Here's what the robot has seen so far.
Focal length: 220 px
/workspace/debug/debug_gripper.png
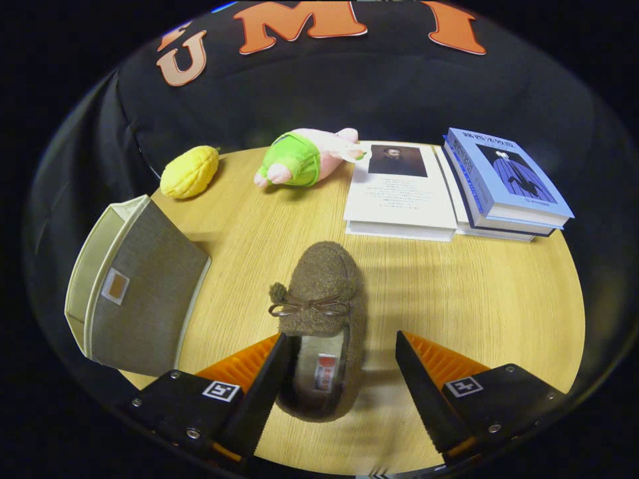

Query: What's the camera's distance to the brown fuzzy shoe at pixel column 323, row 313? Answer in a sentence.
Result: The brown fuzzy shoe at pixel column 323, row 313 sits about 167 mm away.
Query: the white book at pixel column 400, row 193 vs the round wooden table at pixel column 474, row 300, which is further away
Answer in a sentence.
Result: The white book is more distant.
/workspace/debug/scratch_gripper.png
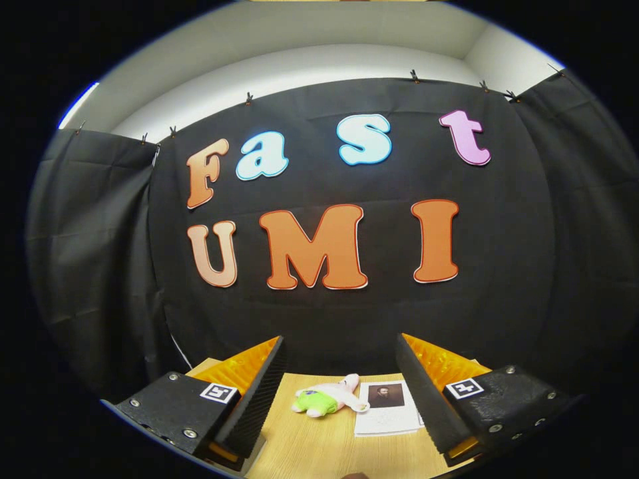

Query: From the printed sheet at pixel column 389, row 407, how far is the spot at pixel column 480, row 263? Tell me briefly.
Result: Somewhere around 581 mm.
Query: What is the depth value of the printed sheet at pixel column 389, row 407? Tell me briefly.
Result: Around 377 mm.
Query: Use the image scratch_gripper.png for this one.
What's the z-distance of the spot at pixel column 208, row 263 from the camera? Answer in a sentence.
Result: Its depth is about 829 mm.
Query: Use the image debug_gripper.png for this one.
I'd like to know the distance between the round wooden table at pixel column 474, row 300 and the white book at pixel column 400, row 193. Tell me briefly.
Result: Just about 203 mm.
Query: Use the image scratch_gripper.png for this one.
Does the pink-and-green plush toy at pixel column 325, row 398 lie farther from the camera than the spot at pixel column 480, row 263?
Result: No
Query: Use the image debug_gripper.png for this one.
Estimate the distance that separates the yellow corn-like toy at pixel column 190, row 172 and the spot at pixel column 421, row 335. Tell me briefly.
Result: approx 556 mm
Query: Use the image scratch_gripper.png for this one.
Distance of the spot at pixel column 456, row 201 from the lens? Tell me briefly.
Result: Around 600 mm.
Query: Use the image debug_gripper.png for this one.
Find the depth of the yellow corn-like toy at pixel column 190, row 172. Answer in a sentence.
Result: That's 422 mm.
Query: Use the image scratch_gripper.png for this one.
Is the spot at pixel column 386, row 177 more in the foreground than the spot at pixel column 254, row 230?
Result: Yes
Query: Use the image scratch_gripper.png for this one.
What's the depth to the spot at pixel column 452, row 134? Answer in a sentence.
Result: The depth is 601 mm.
